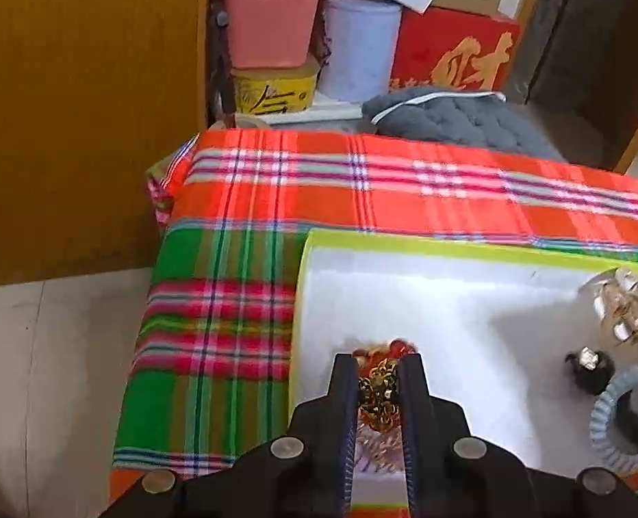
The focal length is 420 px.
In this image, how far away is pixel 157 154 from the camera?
660 mm

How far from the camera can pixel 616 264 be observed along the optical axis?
253mm

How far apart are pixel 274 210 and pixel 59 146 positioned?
0.51 m

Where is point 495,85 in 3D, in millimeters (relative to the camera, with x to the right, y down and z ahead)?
(526, -536, 1131)

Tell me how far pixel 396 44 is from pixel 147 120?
63.4 centimetres

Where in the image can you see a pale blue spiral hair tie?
[608, 410]

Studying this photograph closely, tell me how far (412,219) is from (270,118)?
655mm

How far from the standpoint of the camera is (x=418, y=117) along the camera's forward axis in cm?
83.8

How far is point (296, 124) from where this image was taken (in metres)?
0.91

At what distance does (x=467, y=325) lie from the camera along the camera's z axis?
0.800 ft

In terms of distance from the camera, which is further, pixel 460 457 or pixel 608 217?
pixel 608 217

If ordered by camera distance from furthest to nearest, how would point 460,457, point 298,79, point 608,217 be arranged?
1. point 298,79
2. point 608,217
3. point 460,457

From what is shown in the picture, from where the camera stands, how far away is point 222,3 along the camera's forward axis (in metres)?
0.70

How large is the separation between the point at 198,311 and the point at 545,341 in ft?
0.71

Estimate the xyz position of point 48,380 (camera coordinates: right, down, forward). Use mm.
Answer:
(-535, 230, 672)

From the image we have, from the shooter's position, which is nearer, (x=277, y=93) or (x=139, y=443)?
(x=139, y=443)

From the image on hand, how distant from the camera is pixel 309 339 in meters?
0.23

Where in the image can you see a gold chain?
[379,397]

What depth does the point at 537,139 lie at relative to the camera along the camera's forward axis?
831 millimetres
